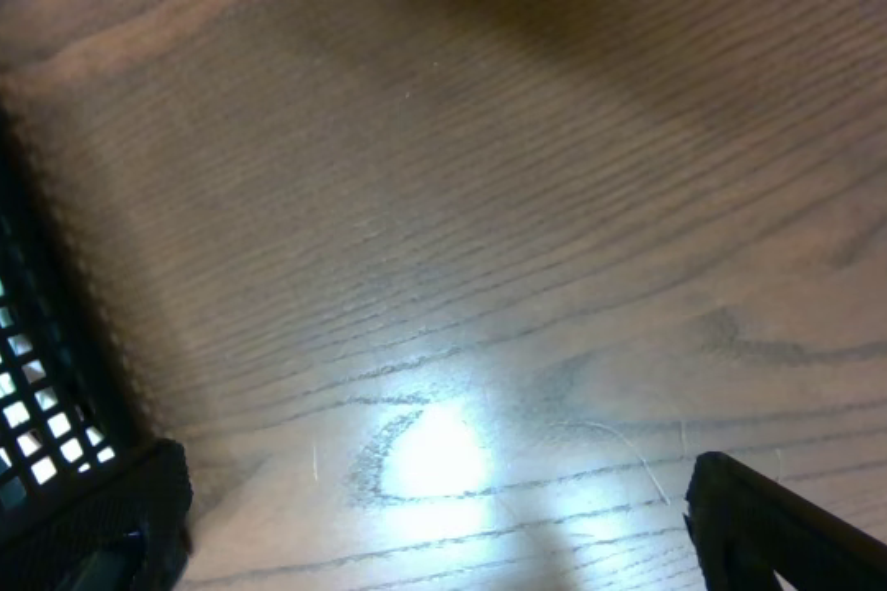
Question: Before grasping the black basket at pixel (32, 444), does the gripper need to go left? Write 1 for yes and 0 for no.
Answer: 1

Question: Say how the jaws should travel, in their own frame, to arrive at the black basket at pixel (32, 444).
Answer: left 15.9 cm; down 6.9 cm; forward 9.1 cm

